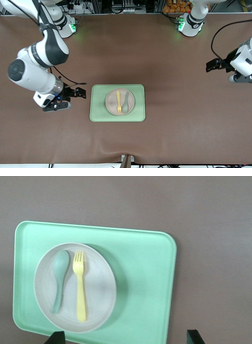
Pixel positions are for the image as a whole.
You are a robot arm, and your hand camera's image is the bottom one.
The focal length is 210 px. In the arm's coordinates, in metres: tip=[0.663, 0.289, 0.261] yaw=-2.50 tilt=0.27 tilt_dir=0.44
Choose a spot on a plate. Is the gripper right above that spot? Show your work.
Plate: pixel (98, 290)
Going straight down, the gripper lands at: (168, 280)
Offset right in the image ≈ -0.148 m
Offset up in the image ≈ -0.026 m
Image right, in the arm's axes = (cos(yaw), sin(yaw)) = (cos(-2.50), sin(-2.50)) = (-0.801, -0.598)
Image up, in the arm's axes = (-sin(yaw), cos(yaw)) = (0.598, -0.801)
Move = offset right × image right + offset up × image up = -0.148 × (-0.801, -0.598) + (-0.026) × (0.598, -0.801) = (0.103, 0.109) m
Target = tip + move = (0.663, 0.289) + (0.103, 0.109) = (0.766, 0.398) m
Length of the move = √(0.103² + 0.109²) = 0.150 m
Lined up (within 0.02 m)? 0.150 ≥ 0.02, so no
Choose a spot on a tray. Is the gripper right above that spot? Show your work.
Tray: pixel (144, 290)
Going straight down, the gripper lands at: (168, 280)
Offset right in the image ≈ -0.049 m
Offset up in the image ≈ -0.022 m
Image right, in the arm's axes = (cos(yaw), sin(yaw)) = (cos(-2.50), sin(-2.50)) = (-0.801, -0.598)
Image up, in the arm's axes = (-sin(yaw), cos(yaw)) = (0.598, -0.801)
Move = offset right × image right + offset up × image up = -0.049 × (-0.801, -0.598) + (-0.022) × (0.598, -0.801) = (0.026, 0.047) m
Target = tip + move = (0.663, 0.289) + (0.026, 0.047) = (0.689, 0.336) m
Length of the move = √(0.026² + 0.047²) = 0.054 m
Lined up (within 0.02 m)? 0.054 ≥ 0.02, so no
